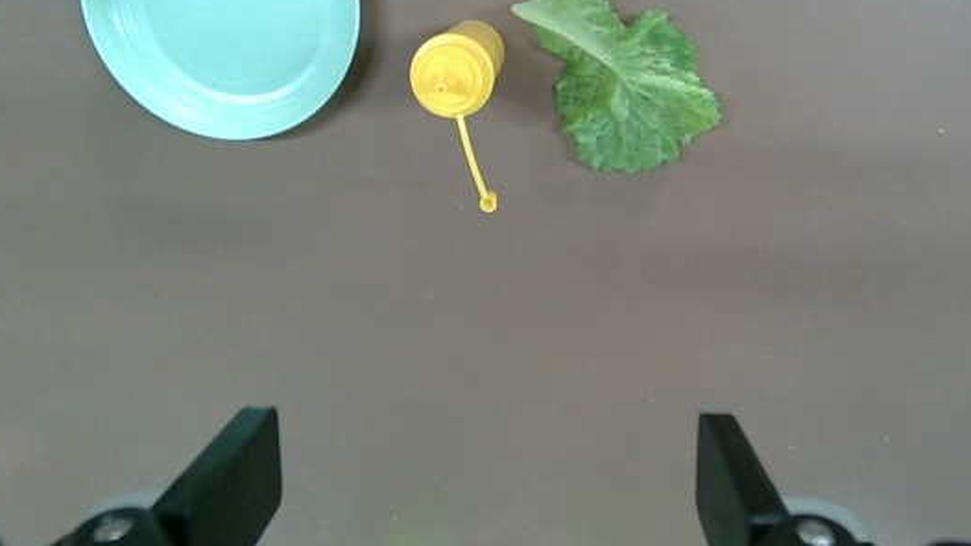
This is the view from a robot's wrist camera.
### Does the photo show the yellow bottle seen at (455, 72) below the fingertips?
no

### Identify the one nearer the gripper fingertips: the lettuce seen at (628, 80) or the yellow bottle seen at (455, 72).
yellow bottle

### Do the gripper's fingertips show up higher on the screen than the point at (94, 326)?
no

